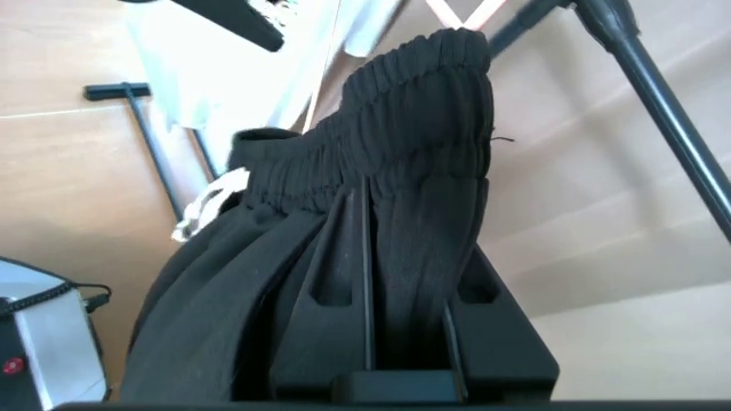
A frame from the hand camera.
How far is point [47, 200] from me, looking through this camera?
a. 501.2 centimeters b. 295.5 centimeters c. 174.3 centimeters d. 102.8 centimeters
d
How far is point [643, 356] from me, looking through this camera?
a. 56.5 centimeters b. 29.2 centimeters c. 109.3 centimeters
a
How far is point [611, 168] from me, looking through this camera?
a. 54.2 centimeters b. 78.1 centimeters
a
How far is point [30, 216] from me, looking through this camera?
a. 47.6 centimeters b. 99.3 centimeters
b
